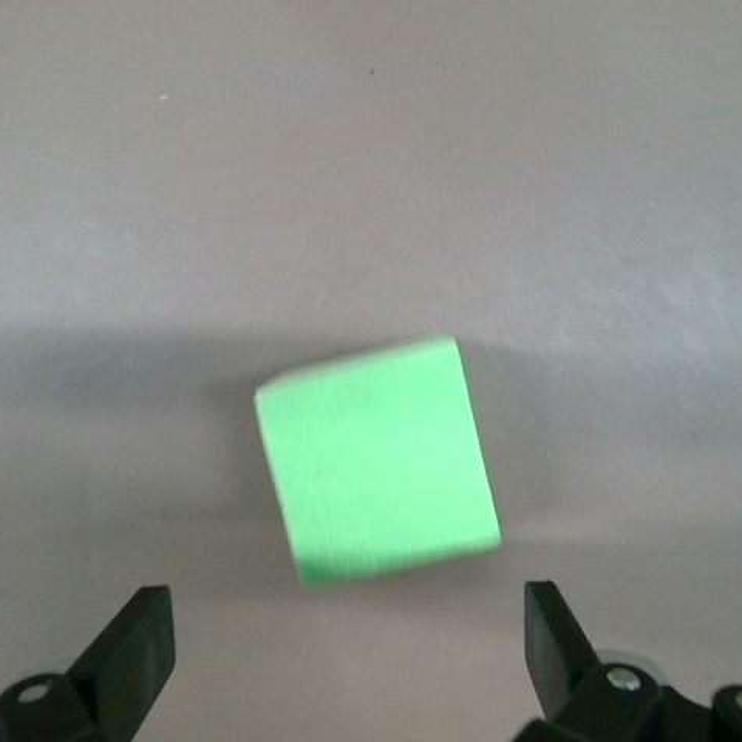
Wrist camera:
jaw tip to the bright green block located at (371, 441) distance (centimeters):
4.6
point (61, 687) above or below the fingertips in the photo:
below
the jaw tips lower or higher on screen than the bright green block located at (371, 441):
lower
